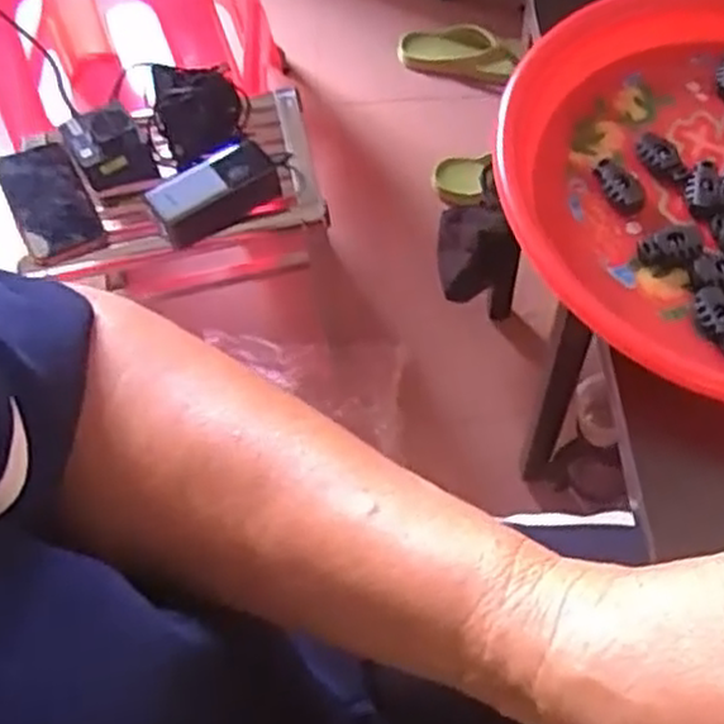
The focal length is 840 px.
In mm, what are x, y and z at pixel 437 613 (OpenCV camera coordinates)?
(23, 73, 261)

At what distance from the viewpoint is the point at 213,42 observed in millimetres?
1074

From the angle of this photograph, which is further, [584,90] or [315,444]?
[584,90]

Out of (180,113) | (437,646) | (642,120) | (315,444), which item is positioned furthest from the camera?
(180,113)

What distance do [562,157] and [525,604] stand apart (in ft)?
0.693

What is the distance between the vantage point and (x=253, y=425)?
1.015 ft

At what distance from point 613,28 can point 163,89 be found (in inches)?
26.05

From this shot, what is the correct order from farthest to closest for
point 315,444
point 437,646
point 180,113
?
point 180,113 > point 315,444 > point 437,646

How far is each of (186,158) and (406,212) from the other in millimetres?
578

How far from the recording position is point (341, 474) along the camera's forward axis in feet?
0.947

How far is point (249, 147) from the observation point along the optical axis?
94.2 centimetres

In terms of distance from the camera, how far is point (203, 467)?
30.5 centimetres

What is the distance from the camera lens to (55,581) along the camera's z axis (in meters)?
0.259

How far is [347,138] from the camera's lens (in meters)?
1.481

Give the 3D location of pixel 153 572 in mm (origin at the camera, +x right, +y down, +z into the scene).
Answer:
(-70, 71, 318)

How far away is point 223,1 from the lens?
1.380 m

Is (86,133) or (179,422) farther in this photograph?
(86,133)

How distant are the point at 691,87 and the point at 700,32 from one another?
0.127ft

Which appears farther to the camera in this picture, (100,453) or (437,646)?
(100,453)

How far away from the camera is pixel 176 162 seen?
0.952 metres

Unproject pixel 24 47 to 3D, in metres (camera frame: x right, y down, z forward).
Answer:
(-0.425, -0.403, 1.100)

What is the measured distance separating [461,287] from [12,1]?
63.5 cm

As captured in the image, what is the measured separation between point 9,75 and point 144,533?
991 millimetres
